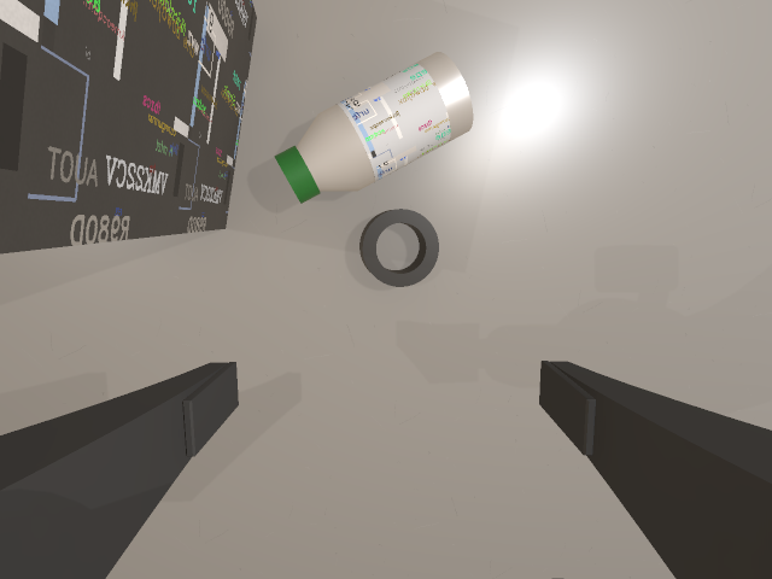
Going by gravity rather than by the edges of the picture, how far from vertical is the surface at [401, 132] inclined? 71 deg.
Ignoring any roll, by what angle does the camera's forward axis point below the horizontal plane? 77 deg.
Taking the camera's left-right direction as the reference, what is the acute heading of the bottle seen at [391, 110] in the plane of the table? 28 deg.
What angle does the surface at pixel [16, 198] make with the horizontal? 90 deg.
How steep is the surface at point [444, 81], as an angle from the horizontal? 12 deg.
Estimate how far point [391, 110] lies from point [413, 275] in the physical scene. 4 inches.
